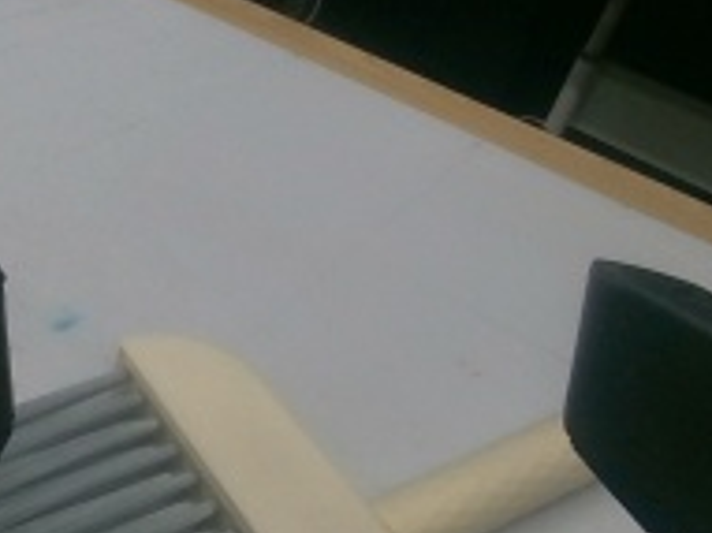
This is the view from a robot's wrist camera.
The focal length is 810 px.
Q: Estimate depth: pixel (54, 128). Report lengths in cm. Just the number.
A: 34.0
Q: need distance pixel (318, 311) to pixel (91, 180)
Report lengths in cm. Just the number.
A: 10.9
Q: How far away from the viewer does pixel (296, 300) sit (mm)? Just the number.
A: 294
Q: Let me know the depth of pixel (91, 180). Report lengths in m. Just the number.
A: 0.317
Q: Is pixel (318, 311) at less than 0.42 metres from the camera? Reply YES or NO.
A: YES
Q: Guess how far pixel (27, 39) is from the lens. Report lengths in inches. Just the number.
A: 15.9
